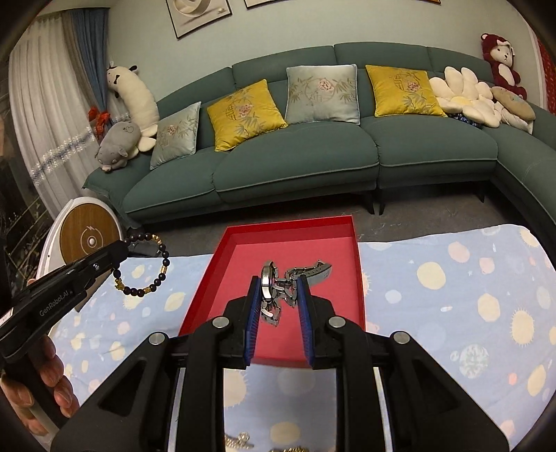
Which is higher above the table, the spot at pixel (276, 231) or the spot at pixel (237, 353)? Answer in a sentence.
Of the spot at pixel (276, 231) and the spot at pixel (237, 353), the spot at pixel (237, 353) is higher.
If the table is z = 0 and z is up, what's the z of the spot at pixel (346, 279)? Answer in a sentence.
The spot at pixel (346, 279) is 0.000 m above the table.
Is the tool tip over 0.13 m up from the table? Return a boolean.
true
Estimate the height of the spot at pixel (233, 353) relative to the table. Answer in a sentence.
Relative to the table, the height of the spot at pixel (233, 353) is 0.207 m.
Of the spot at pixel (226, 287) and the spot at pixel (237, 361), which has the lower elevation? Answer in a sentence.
The one that's lower is the spot at pixel (226, 287).
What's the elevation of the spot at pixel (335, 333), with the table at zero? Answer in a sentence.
Measured up from the table, the spot at pixel (335, 333) is at 0.199 m.
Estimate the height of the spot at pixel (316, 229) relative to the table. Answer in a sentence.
Relative to the table, the height of the spot at pixel (316, 229) is 0.025 m.
